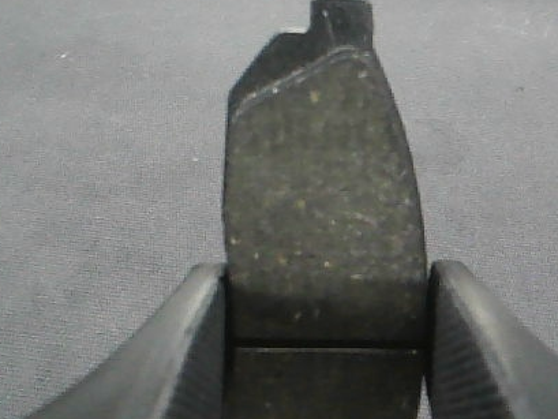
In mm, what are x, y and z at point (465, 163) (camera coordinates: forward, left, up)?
(459, -129, 32)

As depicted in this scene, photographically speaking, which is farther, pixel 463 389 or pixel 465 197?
pixel 465 197

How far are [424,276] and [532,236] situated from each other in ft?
1.050

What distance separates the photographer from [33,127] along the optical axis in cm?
51.1

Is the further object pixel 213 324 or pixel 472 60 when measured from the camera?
pixel 472 60

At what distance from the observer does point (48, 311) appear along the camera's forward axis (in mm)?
398

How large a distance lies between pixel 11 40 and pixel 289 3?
245 millimetres

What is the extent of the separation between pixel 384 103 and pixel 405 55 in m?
0.460

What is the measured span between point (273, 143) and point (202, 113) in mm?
405

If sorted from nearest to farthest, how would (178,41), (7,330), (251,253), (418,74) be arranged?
1. (251,253)
2. (7,330)
3. (418,74)
4. (178,41)

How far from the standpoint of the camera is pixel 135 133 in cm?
50.0

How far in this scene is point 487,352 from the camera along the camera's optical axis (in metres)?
0.088

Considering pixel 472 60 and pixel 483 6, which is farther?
pixel 483 6

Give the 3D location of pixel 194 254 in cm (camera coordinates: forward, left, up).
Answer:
(41.9, 5.1, -2.7)

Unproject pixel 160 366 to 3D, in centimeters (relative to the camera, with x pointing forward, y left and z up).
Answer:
(8.6, 1.4, -1.9)

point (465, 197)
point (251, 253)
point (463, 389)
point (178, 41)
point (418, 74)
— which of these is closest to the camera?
point (463, 389)

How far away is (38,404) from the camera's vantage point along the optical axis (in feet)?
1.185

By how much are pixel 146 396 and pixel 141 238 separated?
1.176ft

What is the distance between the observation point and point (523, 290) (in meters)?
0.385

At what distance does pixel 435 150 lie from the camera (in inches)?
18.47

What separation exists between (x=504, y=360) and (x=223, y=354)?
46mm

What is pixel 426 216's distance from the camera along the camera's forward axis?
16.83 inches

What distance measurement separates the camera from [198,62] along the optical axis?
0.558 meters
